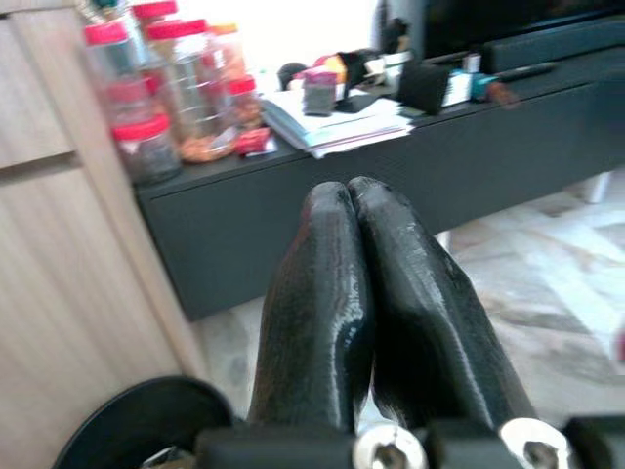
[request] Can you tell me which is farther away, point <57, 258> or point <558, 338>?
[reply] point <558, 338>
[request] What's nearer the camera in this picture, point <130, 328> or point <192, 145>?
[reply] point <130, 328>
[request] How far does point <81, 442> lie from the point of view of this shot? In centimetres, please. Just the number.
[reply] 62.8
[request] Could you estimate how far point <547, 117> is from the camera? In centimetres, please. Just the number.
[reply] 97.5
[request] does point <570, 113> sit further than 200cm away from the lens
[reply] No
